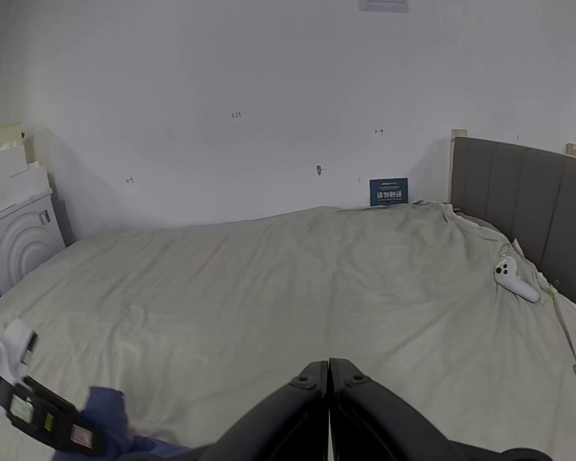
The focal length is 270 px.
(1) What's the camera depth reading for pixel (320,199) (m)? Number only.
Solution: 1.197
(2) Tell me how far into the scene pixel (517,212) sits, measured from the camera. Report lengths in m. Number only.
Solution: 0.540
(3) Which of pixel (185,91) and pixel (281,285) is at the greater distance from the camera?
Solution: pixel (185,91)
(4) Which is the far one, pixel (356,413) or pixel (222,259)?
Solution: pixel (222,259)
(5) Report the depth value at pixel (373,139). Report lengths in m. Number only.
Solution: 1.079
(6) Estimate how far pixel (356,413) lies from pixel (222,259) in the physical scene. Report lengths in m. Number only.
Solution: 0.787
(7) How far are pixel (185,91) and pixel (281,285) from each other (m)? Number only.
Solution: 0.994
